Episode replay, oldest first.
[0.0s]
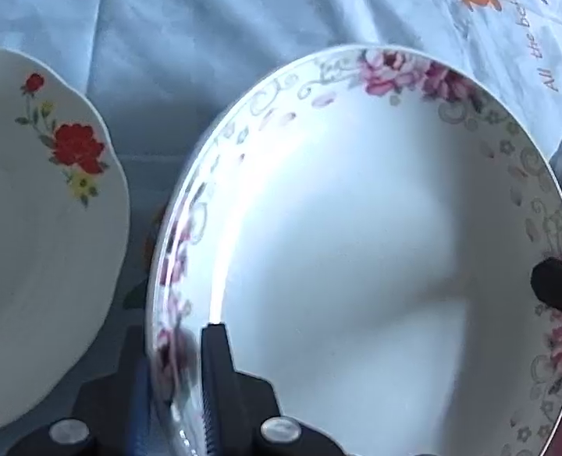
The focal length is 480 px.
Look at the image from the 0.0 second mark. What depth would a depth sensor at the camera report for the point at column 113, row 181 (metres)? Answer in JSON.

{"result_m": 0.175}

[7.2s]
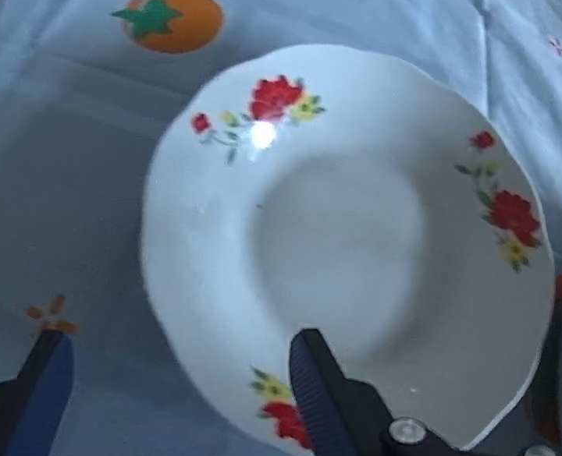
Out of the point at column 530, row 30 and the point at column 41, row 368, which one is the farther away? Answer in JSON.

{"result": "point at column 530, row 30"}

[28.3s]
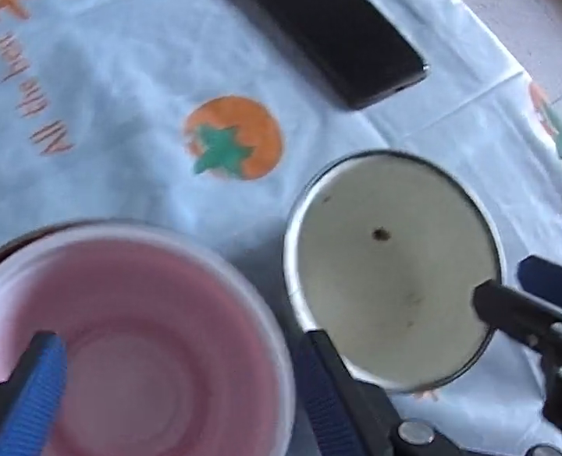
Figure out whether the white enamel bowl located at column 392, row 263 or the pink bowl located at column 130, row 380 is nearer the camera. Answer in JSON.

{"result": "pink bowl"}

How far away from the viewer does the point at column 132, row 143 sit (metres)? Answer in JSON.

{"result_m": 0.238}

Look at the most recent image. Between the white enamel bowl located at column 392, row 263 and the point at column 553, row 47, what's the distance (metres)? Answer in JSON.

{"result_m": 2.086}

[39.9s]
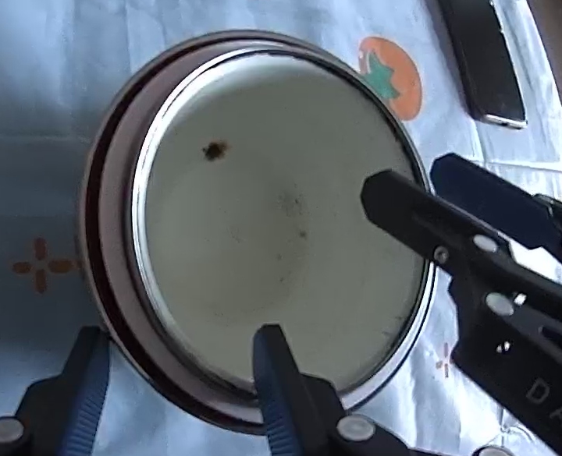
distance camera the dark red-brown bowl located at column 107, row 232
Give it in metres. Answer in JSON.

{"result_m": 0.107}

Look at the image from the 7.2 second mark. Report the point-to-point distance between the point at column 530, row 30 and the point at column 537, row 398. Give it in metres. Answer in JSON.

{"result_m": 0.261}

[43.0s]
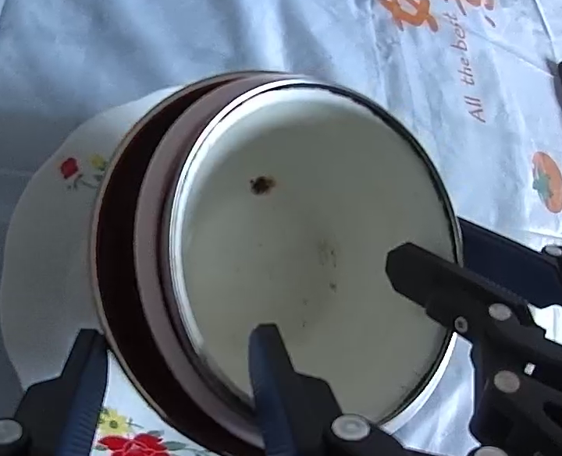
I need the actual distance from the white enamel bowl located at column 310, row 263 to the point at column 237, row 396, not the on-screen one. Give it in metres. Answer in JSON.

{"result_m": 0.080}

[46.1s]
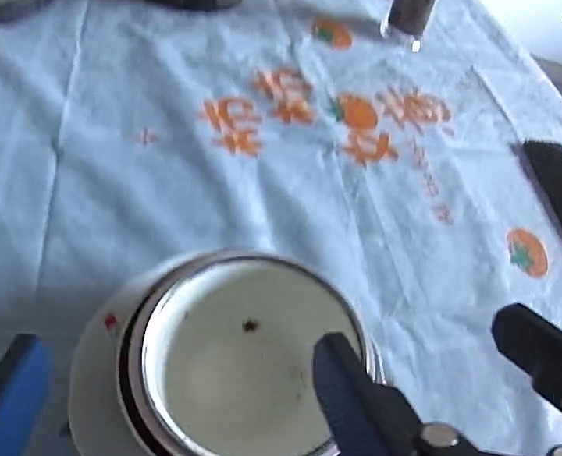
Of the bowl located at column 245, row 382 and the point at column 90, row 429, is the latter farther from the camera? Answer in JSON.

{"result": false}

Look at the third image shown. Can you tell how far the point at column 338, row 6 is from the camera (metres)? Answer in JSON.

{"result_m": 0.304}

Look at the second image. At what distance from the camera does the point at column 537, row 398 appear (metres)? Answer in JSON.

{"result_m": 0.202}

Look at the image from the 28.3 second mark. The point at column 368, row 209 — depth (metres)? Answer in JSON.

{"result_m": 0.245}

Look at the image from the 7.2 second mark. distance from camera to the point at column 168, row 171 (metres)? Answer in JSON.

{"result_m": 0.167}

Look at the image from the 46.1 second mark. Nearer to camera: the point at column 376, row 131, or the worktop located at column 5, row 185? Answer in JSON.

{"result": "worktop located at column 5, row 185"}

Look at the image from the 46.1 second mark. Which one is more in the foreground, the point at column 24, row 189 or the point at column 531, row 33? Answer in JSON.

{"result": "point at column 24, row 189"}

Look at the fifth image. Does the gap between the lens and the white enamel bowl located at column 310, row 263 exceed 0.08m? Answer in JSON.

{"result": true}

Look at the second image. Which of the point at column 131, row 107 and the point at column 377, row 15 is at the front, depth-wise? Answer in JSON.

{"result": "point at column 131, row 107"}

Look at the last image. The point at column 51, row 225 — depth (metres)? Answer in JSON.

{"result_m": 0.330}

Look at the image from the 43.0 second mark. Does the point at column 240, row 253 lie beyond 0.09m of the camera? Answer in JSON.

{"result": true}

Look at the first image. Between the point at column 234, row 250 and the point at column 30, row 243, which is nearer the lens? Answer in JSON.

{"result": "point at column 234, row 250"}

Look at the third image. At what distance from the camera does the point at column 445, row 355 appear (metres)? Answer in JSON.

{"result_m": 0.202}

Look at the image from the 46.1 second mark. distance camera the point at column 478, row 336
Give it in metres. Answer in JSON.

{"result_m": 0.352}

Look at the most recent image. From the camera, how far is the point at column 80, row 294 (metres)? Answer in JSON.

{"result_m": 0.305}

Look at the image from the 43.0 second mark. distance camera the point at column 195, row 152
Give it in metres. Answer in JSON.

{"result_m": 0.122}

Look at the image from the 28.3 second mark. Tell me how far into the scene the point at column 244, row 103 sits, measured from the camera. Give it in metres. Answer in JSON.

{"result_m": 0.264}

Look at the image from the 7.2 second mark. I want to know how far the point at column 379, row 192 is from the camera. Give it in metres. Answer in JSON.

{"result_m": 0.216}

